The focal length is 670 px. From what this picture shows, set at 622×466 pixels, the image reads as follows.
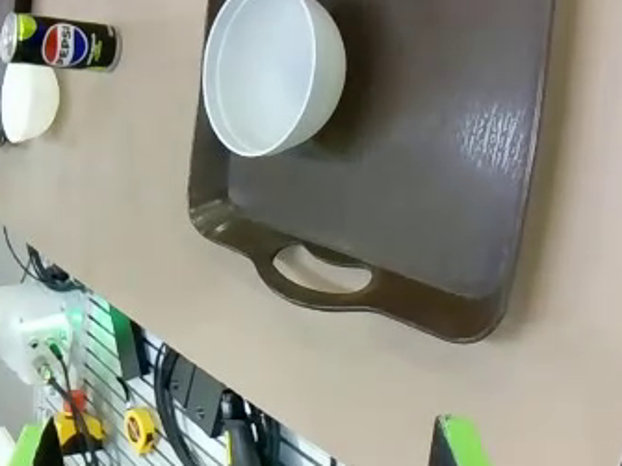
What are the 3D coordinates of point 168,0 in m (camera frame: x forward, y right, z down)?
(0.587, -0.129, -0.216)

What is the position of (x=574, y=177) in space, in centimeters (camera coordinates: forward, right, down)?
(32.2, 13.4, -2.8)

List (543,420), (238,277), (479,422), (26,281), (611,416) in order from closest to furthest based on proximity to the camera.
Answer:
1. (611,416)
2. (543,420)
3. (479,422)
4. (238,277)
5. (26,281)

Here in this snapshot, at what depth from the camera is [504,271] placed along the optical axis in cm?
34.2

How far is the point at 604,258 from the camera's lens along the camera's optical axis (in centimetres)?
31.1

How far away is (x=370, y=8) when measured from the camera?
40.9cm

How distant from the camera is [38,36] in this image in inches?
23.38

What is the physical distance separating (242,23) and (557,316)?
277mm

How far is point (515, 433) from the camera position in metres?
0.348

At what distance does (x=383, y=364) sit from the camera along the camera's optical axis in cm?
41.8

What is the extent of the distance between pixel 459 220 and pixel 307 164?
0.128 m

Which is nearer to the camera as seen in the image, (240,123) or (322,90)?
(322,90)

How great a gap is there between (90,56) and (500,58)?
1.458 feet

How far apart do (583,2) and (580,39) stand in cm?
1.9

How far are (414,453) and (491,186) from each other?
0.558 feet

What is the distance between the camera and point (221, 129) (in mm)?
441

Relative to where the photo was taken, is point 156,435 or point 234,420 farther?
point 156,435

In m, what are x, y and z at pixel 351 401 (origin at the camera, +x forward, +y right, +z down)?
(0.439, 0.029, 0.112)

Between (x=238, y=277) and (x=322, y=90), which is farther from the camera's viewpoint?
(x=238, y=277)

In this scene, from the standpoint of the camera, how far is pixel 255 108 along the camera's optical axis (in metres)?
0.455

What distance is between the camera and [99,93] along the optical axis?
69.9 cm

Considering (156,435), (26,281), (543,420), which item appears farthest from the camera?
(26,281)

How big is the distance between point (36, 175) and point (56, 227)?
10.0 centimetres
